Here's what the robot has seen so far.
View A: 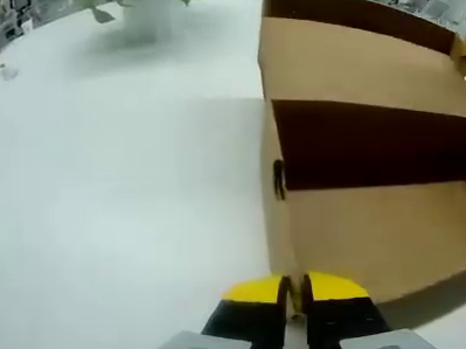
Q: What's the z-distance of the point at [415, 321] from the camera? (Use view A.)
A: 145 millimeters.
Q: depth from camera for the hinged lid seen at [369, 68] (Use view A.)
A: 200 millimeters.
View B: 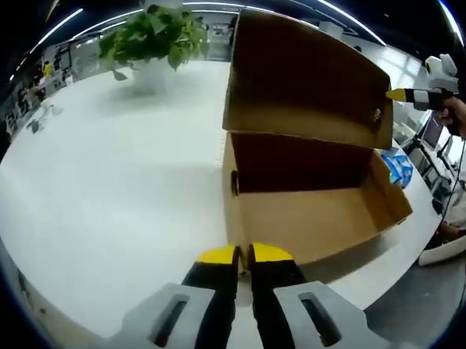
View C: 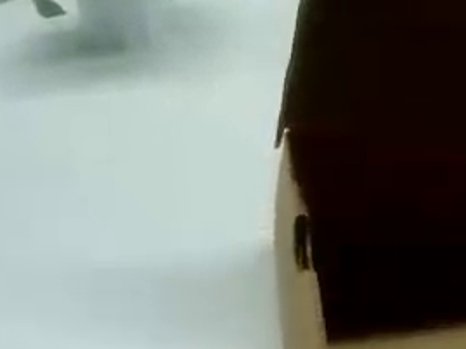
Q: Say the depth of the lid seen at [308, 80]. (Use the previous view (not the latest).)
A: 182 millimeters.
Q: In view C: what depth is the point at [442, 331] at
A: 177 millimeters.
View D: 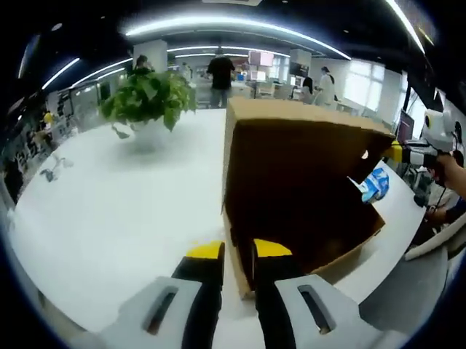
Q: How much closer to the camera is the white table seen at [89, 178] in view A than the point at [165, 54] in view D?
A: 3416 millimeters.
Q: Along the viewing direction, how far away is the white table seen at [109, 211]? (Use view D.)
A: 281 millimeters.
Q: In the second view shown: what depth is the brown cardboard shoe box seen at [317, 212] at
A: 229 millimeters.
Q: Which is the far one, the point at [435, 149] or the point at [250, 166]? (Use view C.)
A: The point at [250, 166].
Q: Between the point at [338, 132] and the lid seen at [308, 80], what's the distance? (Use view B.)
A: 102 millimeters.
